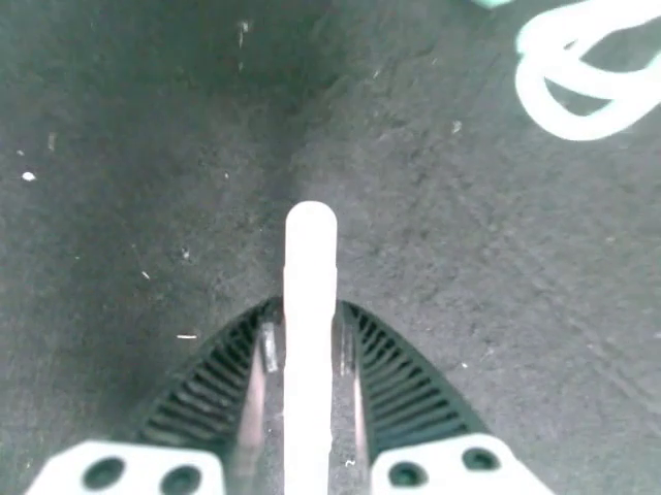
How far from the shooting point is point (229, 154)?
19.3cm

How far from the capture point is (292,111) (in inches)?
7.59

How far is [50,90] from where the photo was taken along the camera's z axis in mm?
181

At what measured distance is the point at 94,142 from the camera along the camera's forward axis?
18.7cm

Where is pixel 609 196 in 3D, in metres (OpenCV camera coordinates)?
(0.125, -0.024, 0.217)

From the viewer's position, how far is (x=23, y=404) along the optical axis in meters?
0.203

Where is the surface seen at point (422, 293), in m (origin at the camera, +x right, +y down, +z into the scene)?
(0.038, 0.021, 0.215)

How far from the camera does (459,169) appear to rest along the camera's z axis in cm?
20.6

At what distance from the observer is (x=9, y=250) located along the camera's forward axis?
0.190m

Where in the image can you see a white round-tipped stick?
(310,258)

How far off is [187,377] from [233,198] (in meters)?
0.108

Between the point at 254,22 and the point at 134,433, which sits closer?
the point at 134,433

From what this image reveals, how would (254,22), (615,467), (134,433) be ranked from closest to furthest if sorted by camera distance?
1. (134,433)
2. (254,22)
3. (615,467)

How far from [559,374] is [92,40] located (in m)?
0.255

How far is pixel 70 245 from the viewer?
0.633 feet

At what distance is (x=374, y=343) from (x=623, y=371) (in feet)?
0.598

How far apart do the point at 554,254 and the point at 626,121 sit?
0.068 meters

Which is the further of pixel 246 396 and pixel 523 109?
pixel 523 109
